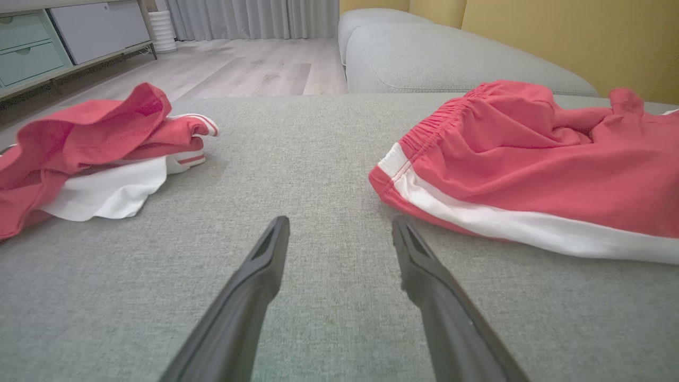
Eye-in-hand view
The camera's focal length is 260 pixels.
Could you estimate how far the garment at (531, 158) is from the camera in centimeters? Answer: 17.0
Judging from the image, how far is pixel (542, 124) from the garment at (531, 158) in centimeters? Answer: 3.1
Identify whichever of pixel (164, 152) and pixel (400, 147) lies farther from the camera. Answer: pixel (164, 152)
